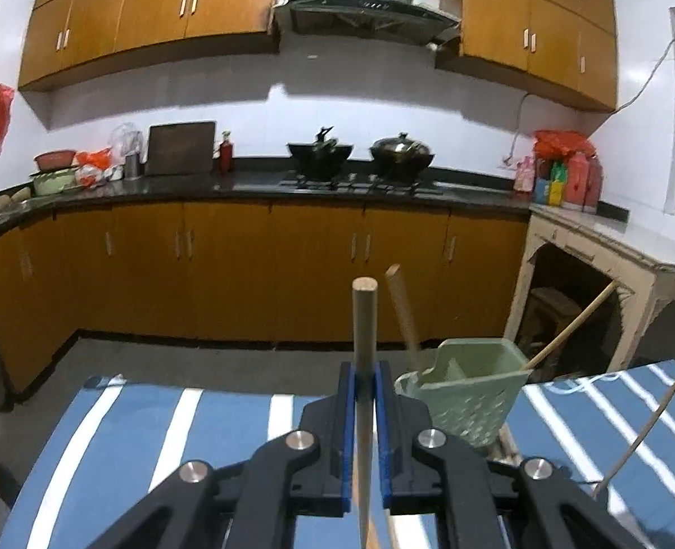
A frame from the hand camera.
the spot at [305, 269] observed depth (feet) = 5
the spot at [519, 57] observed depth (feet) = 4
the spot at [330, 221] observed depth (feet) = 5
the spot at [320, 239] observed depth (feet) = 5
the spot at [345, 101] observed depth (feet) = 6
the spot at [293, 266] observed depth (feet) = 5
camera-to-spot at [362, 220] distance (feet) = 5
point-to-point distance the spot at [519, 57]–the spot at [293, 266] (feet) = 5
